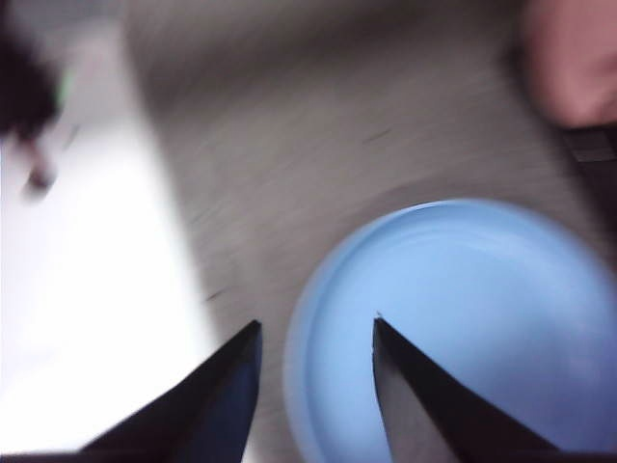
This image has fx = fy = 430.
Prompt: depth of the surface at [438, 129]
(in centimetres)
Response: 30.5

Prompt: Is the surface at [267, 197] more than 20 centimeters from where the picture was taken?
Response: yes

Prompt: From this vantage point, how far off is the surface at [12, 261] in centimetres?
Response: 27.6

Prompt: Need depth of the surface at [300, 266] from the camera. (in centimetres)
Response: 28.0

